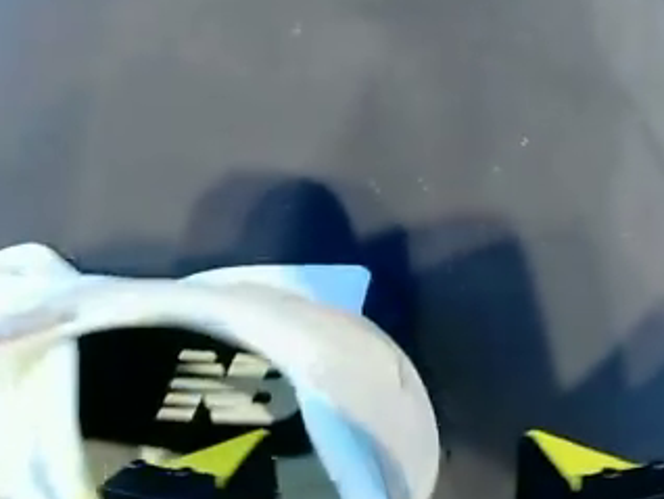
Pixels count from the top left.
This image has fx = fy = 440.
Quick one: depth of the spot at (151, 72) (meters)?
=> 0.185 m
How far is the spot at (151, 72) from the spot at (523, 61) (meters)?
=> 0.178 m
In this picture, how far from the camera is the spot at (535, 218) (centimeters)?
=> 18.6 cm
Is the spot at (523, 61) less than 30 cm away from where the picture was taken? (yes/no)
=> yes
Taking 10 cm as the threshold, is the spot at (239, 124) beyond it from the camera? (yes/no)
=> yes
